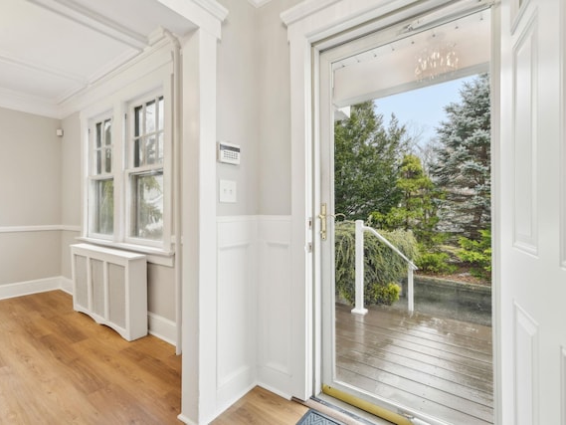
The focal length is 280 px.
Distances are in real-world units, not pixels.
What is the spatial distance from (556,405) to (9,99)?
5.51 meters

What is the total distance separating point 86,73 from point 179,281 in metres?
2.74

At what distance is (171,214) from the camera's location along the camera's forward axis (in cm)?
245

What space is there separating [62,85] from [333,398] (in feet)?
14.6

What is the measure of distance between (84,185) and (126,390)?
2.79 meters

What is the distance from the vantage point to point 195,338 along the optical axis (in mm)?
1491

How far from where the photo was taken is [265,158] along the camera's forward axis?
182 cm

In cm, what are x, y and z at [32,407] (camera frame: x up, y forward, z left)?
(-115, 164, 148)

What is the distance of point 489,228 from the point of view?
129 centimetres

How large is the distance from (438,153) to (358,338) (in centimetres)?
115

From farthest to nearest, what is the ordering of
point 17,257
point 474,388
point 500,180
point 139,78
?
1. point 17,257
2. point 139,78
3. point 474,388
4. point 500,180

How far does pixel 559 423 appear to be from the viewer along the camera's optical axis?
2.16 ft

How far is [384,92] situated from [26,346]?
3.38 metres

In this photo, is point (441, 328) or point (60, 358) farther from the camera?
point (60, 358)

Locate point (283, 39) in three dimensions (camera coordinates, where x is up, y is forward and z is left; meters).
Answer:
(1.08, 1.75, 0.00)

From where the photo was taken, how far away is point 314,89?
1.71 metres

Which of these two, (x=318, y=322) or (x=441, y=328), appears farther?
(x=318, y=322)

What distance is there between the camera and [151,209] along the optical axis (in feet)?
9.38

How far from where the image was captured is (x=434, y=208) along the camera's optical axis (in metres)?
1.44

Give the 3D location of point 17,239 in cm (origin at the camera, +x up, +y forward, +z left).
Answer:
(-36, 376, 359)

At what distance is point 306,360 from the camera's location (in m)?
1.66

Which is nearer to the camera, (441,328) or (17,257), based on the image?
(441,328)

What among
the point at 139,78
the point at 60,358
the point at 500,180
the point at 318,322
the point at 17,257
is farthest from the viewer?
the point at 17,257
